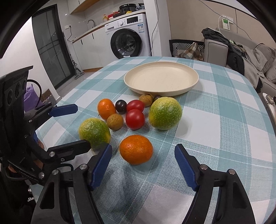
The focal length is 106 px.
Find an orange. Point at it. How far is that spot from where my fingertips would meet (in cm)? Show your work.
Where the fingertips would meet: at (143, 147), depth ≈ 12.9 cm
Orange: at (136, 149), depth ≈ 10.9 cm
Ahead = object depth − fingertip depth = 10.9 − 12.9 = -2.0 cm
Right of the fingertips ≈ -0.8 cm
Down from the fingertips ≈ -0.4 cm
Total distance = √(ahead² + right² + down²) = √((-2.0)² + (-0.8)² + (-0.4)²) = 2.2 cm
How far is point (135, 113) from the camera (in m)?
0.155
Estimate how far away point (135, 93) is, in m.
0.241
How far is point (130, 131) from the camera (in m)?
0.168
